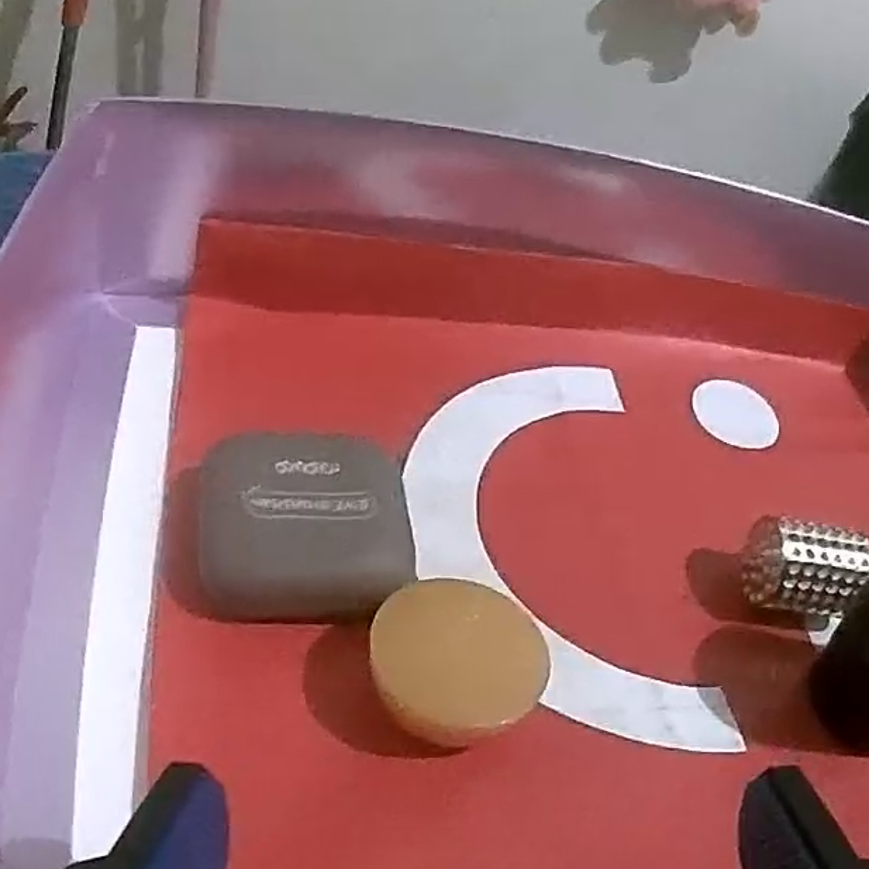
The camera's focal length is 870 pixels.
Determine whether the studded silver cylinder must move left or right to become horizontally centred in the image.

left

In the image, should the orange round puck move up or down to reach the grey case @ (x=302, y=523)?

up

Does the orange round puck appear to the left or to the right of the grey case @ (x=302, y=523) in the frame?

right

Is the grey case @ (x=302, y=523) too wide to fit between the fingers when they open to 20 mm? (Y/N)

Y

